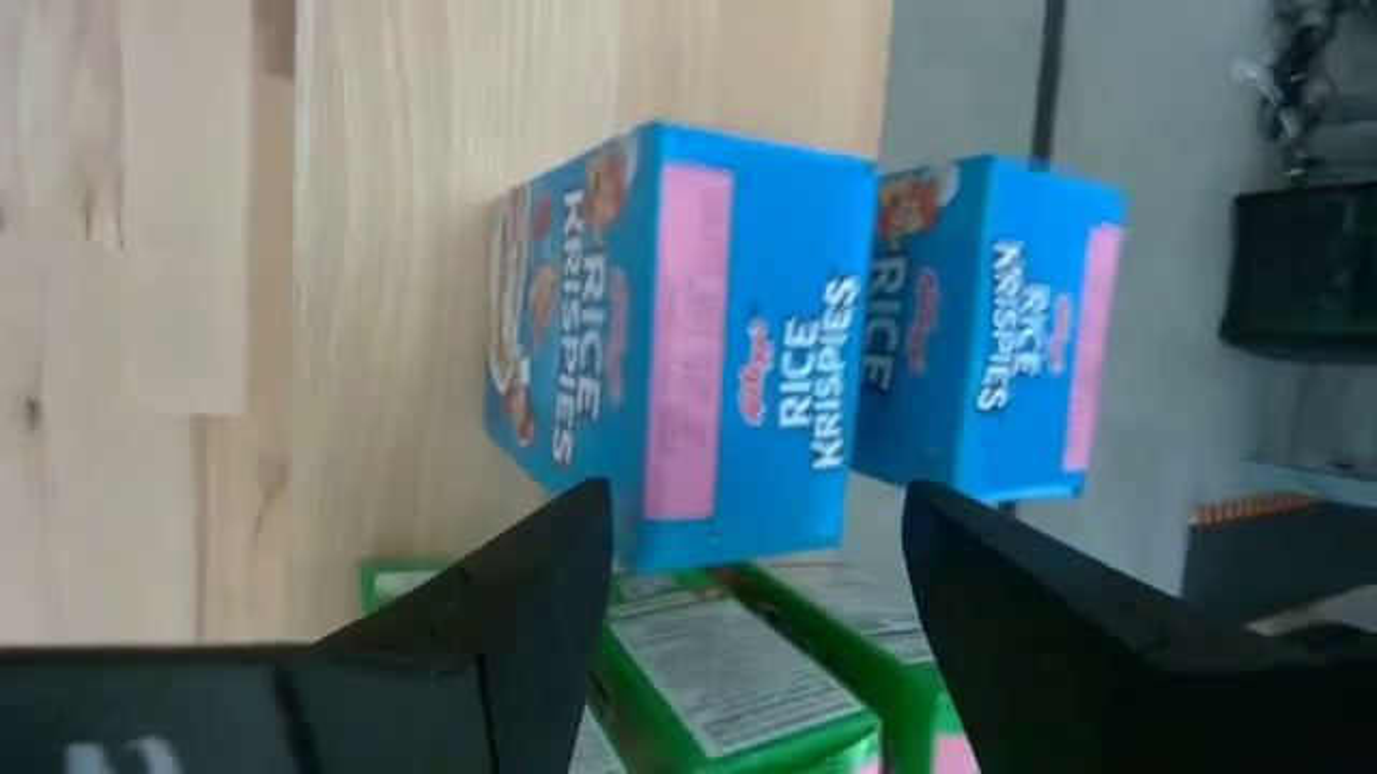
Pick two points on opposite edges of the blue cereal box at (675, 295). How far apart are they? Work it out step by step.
Real span ≈ 6.7 cm
Opposite edges: (651, 568), (691, 129)
Apparent span = √((691 - 651)² + (568 - 129)²) = 441 px
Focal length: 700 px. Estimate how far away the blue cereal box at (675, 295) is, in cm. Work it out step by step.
Distance = focal length × real span / apparent span = 700 × 6.7 / 441 = 10.6 cm
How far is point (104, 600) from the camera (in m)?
0.297
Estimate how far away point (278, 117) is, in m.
0.302
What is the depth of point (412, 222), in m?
0.198
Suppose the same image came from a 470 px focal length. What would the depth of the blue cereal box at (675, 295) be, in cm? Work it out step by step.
Distance = focal length × real span / apparent span = 470 × 6.7 / 441 = 7.1 cm
